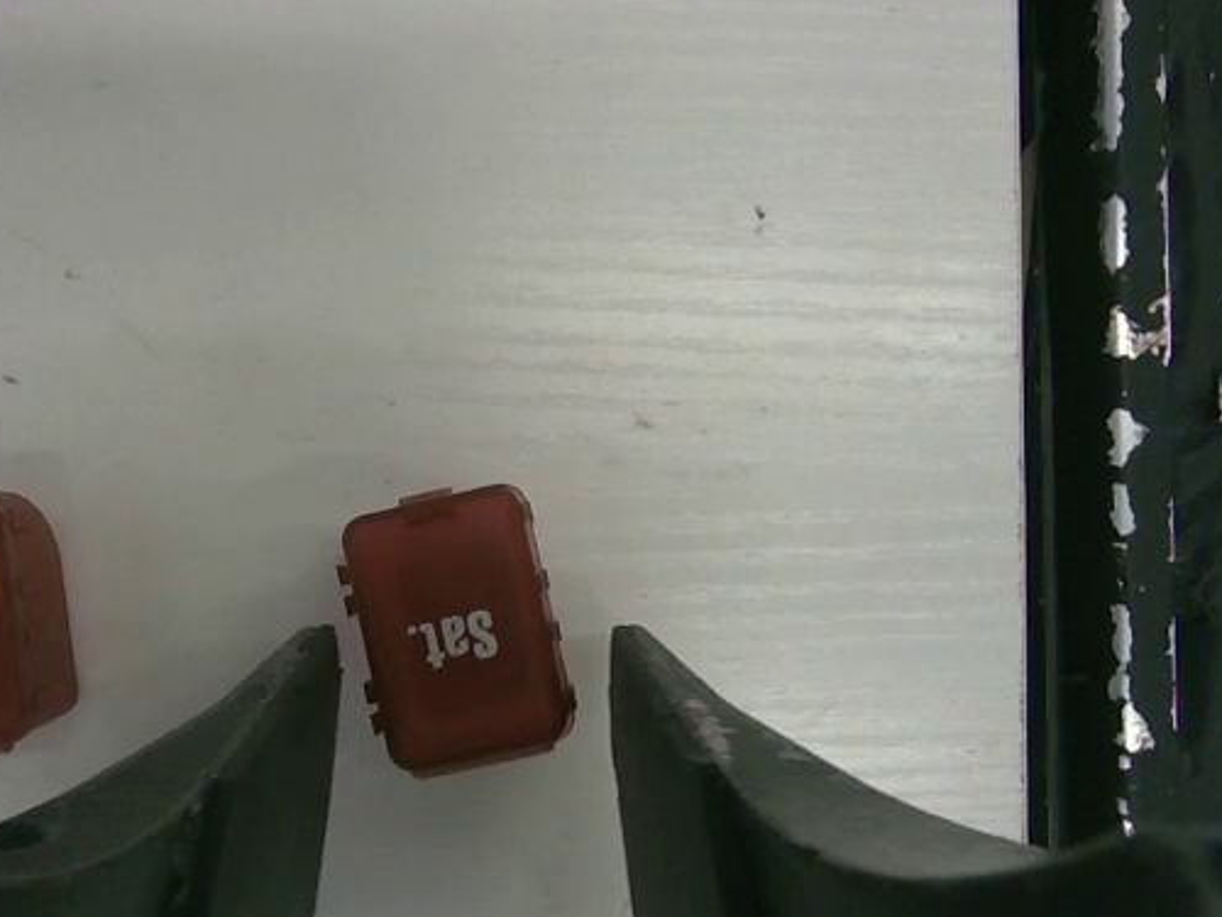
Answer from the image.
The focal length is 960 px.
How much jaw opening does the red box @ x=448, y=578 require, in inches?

1.1 in

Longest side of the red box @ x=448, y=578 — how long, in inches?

1.5 in

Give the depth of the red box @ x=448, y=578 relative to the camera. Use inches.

5.4 in

